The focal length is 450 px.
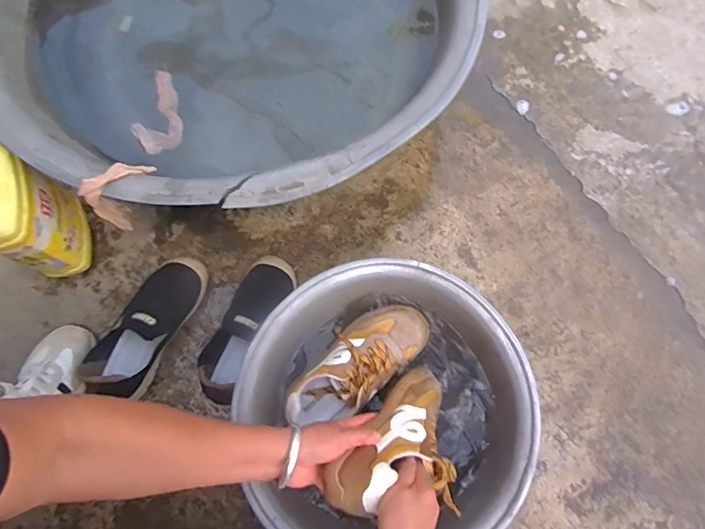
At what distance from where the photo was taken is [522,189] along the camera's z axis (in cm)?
83.3

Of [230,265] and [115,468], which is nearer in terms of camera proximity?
[115,468]

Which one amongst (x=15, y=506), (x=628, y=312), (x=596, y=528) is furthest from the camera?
(x=628, y=312)

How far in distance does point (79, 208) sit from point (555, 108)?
90.5cm

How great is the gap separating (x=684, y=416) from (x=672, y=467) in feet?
0.285

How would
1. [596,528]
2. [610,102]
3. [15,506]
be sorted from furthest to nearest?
[610,102] > [596,528] > [15,506]

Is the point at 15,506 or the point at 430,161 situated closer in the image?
the point at 15,506

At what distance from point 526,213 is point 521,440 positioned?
42.0cm

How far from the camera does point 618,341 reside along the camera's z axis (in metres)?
0.737

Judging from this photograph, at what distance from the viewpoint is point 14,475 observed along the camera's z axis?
0.341 m

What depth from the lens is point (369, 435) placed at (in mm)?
520

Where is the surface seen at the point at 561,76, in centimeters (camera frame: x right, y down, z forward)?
(43.5, -38.9, 89.4)

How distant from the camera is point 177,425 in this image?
43.1 centimetres

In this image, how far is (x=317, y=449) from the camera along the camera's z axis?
0.493m

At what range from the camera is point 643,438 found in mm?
701

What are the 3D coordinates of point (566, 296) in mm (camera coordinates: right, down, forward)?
(382, 58, 767)

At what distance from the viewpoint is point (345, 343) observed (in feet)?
2.198

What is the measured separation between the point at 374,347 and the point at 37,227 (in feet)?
1.663

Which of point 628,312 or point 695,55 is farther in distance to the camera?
point 695,55

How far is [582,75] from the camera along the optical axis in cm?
89.2

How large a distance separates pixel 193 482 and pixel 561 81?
942mm

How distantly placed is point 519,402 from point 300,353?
0.325 meters

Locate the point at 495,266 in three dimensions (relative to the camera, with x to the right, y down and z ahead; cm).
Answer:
(26.0, 0.4, 78.8)
